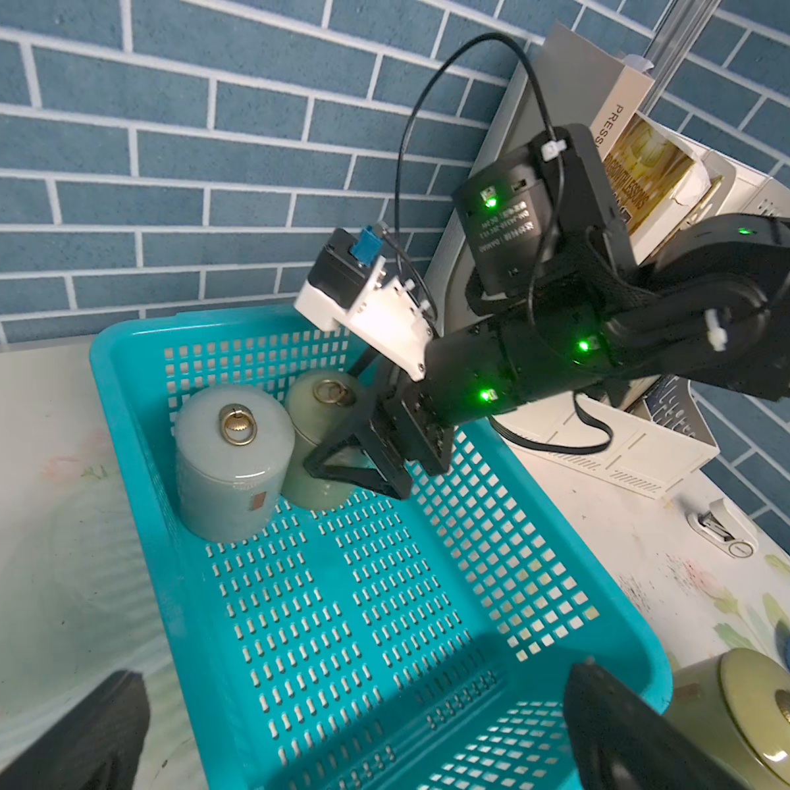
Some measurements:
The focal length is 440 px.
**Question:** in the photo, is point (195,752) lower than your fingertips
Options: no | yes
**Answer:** yes

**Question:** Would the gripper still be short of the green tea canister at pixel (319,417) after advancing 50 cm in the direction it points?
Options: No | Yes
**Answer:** No

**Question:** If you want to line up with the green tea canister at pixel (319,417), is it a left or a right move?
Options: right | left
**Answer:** left

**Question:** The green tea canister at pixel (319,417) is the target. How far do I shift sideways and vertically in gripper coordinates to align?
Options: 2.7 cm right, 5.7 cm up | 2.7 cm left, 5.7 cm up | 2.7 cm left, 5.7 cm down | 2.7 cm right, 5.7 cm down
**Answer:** 2.7 cm left, 5.7 cm down

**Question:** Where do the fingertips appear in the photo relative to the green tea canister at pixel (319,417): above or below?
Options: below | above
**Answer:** below

